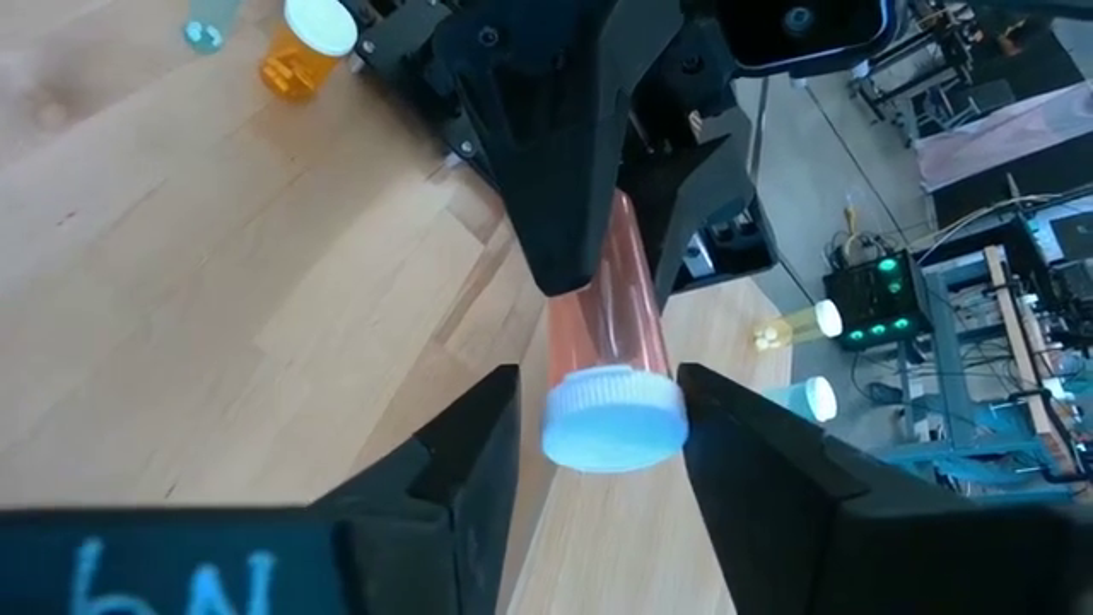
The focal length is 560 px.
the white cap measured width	1.0 inches
